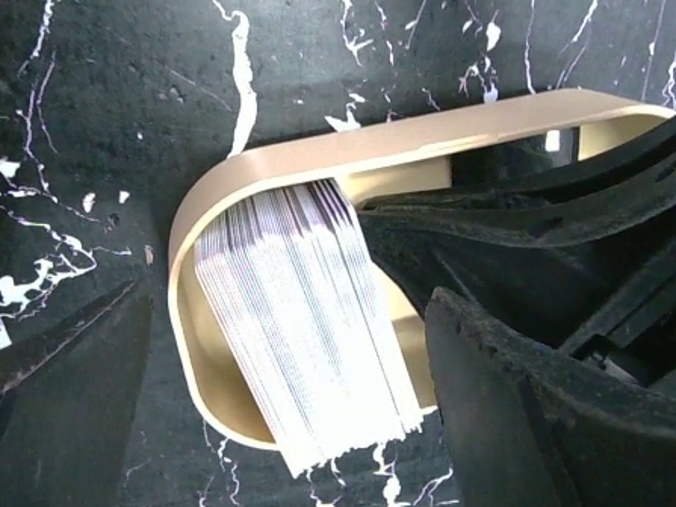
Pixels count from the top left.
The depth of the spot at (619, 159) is 6.2in.
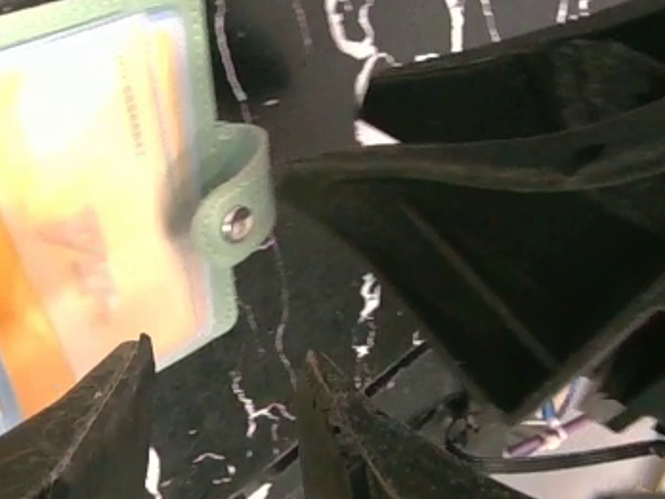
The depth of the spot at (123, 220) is 7.0in.
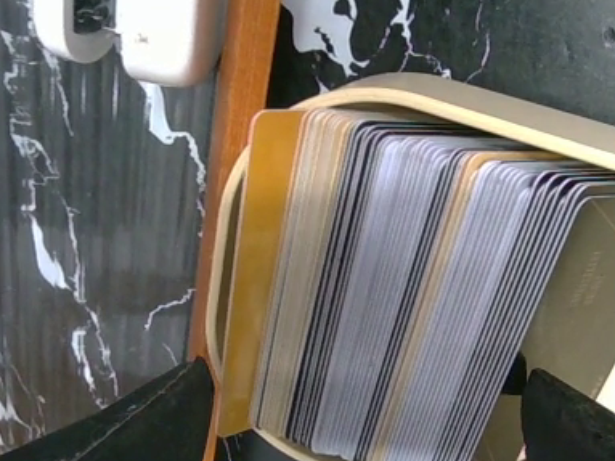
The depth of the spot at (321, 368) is 5.4in.
